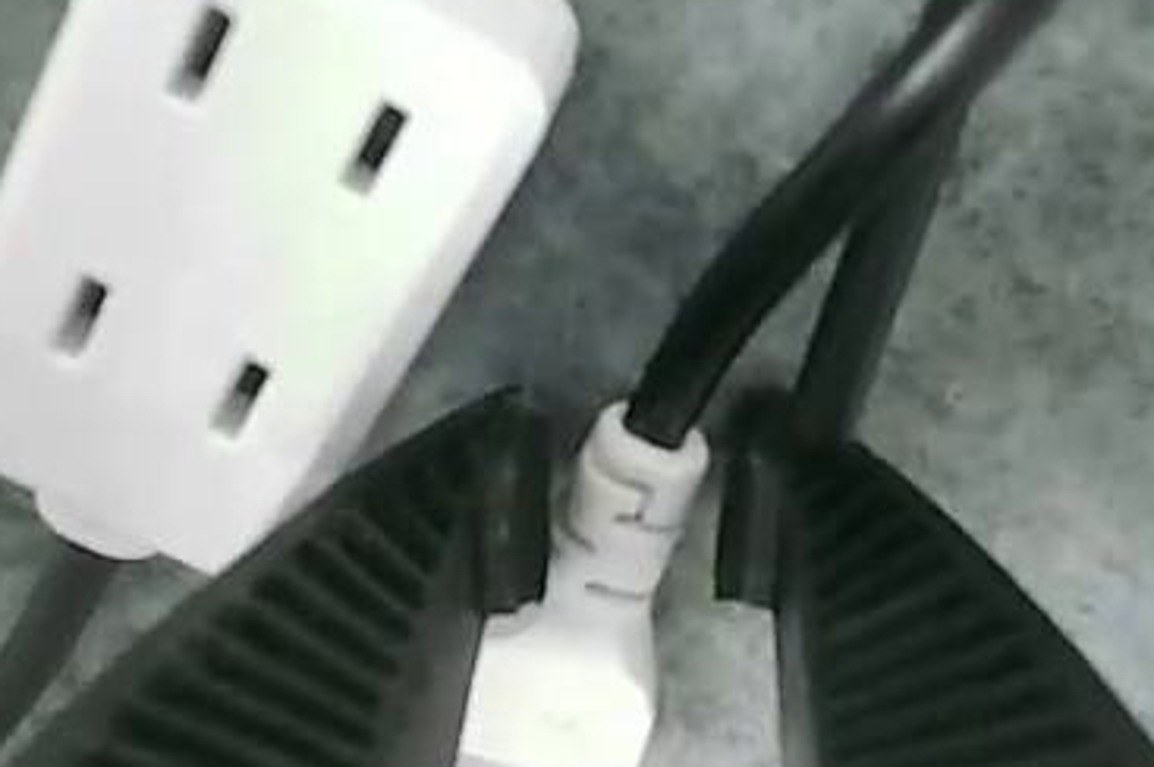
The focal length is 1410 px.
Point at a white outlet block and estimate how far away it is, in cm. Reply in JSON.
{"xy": [262, 190], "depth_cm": 9.0}
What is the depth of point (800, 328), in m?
0.12
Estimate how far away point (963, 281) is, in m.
0.11
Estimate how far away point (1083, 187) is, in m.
0.11
